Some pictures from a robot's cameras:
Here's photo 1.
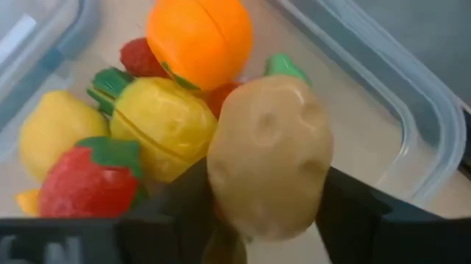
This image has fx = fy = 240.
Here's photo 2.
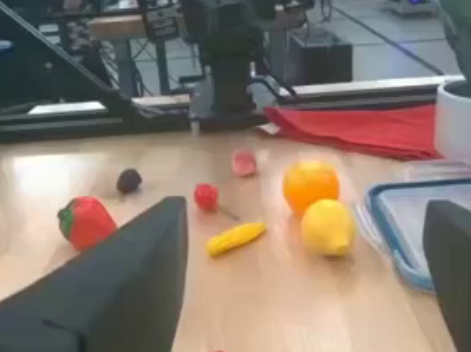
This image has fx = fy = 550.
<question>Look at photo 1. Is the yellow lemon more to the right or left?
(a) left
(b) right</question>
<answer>a</answer>
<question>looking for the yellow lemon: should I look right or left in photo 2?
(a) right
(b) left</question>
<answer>a</answer>
